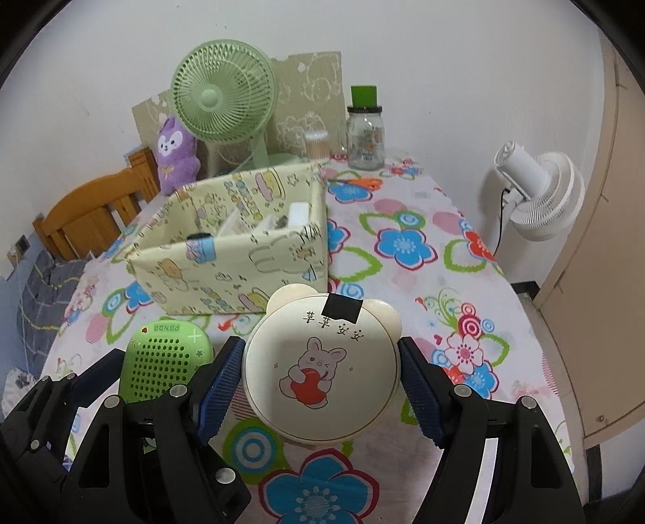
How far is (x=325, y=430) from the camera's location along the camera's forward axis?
0.09m

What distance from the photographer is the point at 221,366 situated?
0.09 m

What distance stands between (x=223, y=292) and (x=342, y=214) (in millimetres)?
221

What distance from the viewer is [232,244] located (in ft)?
0.59

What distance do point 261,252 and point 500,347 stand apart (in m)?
0.23

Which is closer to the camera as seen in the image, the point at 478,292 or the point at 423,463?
the point at 423,463

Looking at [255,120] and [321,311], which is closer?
[321,311]

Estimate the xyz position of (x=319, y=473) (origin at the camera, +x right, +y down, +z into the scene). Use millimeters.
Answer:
(-1, 143, 138)

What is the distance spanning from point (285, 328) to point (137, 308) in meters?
0.28

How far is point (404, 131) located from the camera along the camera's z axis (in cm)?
54.7

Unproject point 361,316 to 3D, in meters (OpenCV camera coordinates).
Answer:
(0.020, 0.019, 0.117)

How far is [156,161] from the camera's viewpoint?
572 millimetres

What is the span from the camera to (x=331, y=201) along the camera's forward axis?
0.40m

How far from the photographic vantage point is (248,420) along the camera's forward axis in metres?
0.17

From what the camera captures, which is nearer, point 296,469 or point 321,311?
point 321,311

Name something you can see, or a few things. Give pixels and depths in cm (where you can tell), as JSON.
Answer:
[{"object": "green lid", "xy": [364, 96], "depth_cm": 38.1}, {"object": "box", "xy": [242, 266], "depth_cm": 19.5}, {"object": "white fan", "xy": [540, 194]}]

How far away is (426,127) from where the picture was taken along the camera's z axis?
21.00 inches

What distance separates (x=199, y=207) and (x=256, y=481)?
1.087 ft
